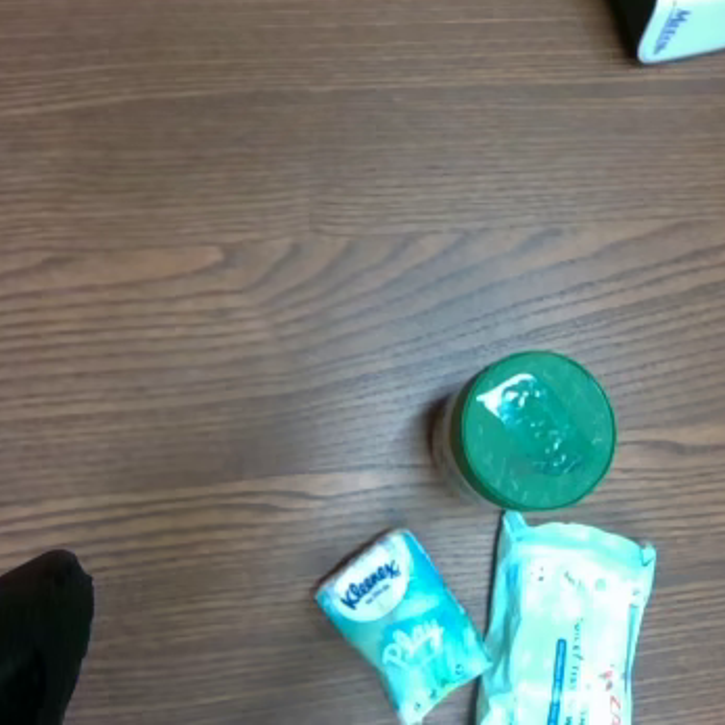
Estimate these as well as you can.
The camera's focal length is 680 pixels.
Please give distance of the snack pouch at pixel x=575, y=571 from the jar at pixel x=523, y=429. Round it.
About 10 cm, straight-line.
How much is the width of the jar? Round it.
Probably around 7 cm.
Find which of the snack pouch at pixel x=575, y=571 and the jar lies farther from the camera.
The snack pouch is the farther one.
